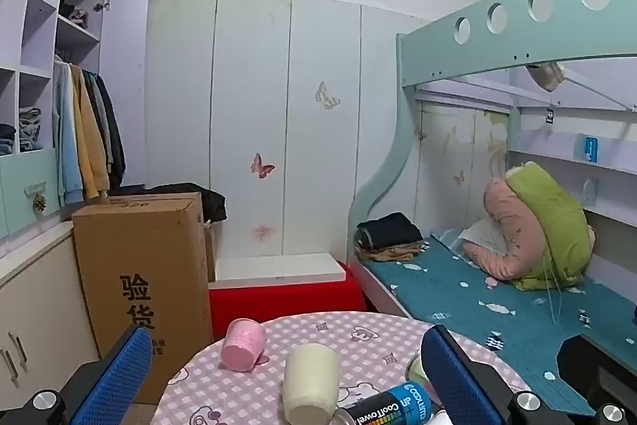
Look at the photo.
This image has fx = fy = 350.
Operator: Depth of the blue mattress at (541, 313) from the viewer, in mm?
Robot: 1111 millimeters.
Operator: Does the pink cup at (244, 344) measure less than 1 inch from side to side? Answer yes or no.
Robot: No.
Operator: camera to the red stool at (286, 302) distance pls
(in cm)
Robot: The camera is 160.7 centimeters from the red stool at (286, 302).
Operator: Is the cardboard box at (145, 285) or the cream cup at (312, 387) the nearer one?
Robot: The cream cup, by the look of it.
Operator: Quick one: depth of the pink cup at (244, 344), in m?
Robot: Roughly 0.509 meters from the viewpoint.
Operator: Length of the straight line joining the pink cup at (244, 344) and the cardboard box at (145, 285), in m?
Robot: My estimate is 0.753 meters.
